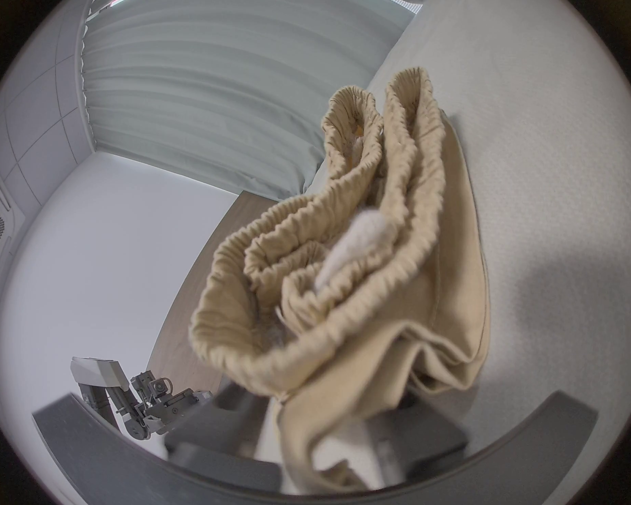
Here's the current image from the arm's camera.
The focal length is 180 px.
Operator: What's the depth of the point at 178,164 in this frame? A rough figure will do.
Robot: 112 cm
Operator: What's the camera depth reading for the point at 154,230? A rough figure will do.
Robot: 95 cm
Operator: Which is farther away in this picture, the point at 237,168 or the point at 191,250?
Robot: the point at 237,168
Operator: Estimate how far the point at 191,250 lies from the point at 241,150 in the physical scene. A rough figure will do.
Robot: 75 cm
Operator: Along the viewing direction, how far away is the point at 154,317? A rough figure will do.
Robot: 72 cm
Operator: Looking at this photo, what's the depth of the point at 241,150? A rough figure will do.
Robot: 106 cm
